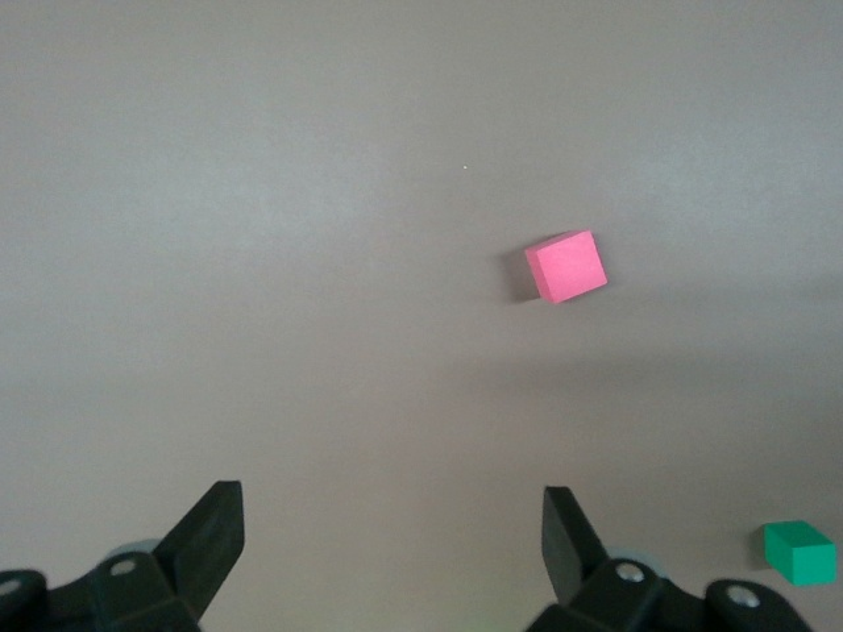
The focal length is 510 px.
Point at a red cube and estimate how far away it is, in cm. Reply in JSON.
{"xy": [565, 267], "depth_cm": 53.0}
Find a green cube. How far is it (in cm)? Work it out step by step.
Position in the image: (800, 551)
Edges: (799, 522), (799, 586)
Apparent span = 586 - 522 = 64 px
Actual span: about 7.4 cm
Distance from the camera = focal length * actual span / apparent span = 510 * 7.4 / 64 = 59.0 cm
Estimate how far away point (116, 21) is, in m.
0.544
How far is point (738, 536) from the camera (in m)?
0.638
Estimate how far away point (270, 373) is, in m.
0.605
